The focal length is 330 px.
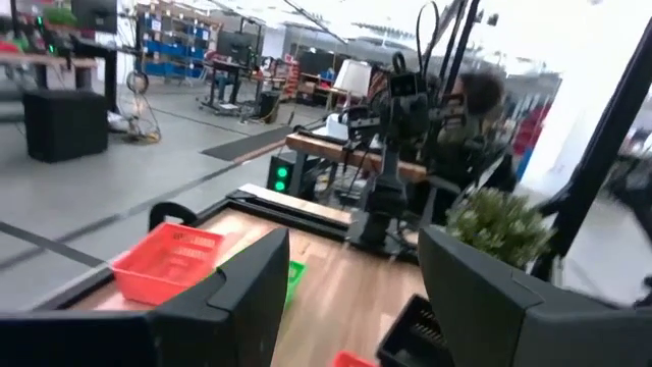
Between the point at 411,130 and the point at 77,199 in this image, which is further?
the point at 77,199

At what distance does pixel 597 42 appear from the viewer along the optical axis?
3585 millimetres

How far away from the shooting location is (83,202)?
233.4 cm

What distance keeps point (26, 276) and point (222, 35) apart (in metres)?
4.484

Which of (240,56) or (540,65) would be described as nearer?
(540,65)

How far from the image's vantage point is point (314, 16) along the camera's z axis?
15.999 feet

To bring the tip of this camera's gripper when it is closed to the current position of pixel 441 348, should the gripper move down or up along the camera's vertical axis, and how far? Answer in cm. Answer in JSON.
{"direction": "down", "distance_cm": 22.8}

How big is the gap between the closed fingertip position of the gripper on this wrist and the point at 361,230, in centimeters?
70.6

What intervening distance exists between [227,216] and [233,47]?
16.584 ft

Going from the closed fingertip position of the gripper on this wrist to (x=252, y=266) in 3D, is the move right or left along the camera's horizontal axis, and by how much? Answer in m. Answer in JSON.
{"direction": "left", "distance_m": 0.027}

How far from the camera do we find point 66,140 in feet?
9.394

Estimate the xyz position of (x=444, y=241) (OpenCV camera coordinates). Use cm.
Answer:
(3.3, 1.5, 9.2)

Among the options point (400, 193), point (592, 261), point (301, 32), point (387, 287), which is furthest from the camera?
point (301, 32)

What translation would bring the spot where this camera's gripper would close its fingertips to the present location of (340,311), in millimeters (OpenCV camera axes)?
(11, 191, 443)

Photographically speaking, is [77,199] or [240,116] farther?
[240,116]

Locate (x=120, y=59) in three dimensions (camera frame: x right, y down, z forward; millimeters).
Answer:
(-2483, -1513, 3909)

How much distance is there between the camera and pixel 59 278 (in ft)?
5.302

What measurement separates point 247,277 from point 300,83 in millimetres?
5417

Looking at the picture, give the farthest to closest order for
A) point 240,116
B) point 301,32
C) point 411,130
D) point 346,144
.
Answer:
point 240,116 → point 301,32 → point 346,144 → point 411,130

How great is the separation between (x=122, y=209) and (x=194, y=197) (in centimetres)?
54.1

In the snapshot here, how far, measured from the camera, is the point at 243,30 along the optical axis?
505.8 centimetres

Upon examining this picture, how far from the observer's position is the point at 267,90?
529.5 cm

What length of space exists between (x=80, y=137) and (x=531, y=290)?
3748 mm

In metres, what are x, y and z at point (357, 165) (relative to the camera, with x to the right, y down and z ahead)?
(0.156, -0.110, 1.777)

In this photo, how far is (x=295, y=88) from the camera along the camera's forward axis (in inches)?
206.48

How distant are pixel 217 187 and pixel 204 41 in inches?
124.33

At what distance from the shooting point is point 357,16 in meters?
4.784
